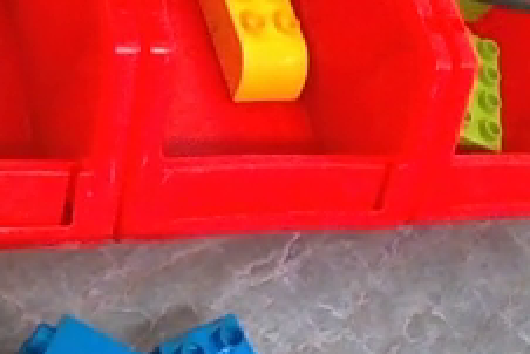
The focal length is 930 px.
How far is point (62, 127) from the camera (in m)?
0.302
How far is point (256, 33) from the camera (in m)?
0.372
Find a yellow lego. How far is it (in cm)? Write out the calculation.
Position in the image: (254, 31)
Edges: (213, 44), (296, 18)
Span in pixels = sqrt((296 - 213)^2 + (44 - 18)^2) = 87 px
Real span: about 3.6 cm
Distance = focal length * real span / span in pixels = 930 * 3.6 / 87 = 38.5 cm
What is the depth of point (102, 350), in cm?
27.6
